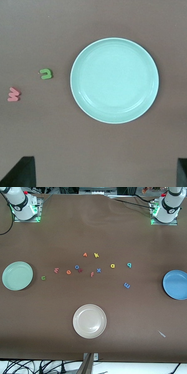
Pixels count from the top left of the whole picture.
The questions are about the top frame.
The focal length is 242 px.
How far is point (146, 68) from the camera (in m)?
0.548
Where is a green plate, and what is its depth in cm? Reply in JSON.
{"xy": [115, 80], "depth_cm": 56.0}
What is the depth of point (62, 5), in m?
0.533
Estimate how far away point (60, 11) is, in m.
0.535
